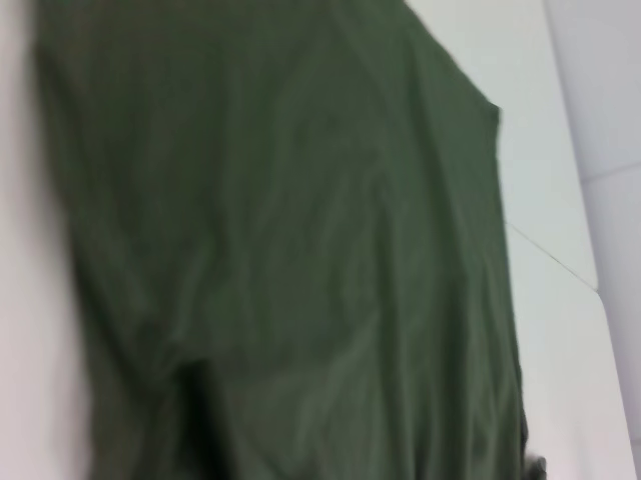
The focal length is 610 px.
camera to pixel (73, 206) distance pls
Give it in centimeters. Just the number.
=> 25.6
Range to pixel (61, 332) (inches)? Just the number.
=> 9.4
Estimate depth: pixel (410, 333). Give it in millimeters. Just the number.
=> 428
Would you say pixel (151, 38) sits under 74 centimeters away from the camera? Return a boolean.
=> true
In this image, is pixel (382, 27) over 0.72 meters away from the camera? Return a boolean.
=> false
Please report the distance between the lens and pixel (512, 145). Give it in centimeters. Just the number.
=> 73.2
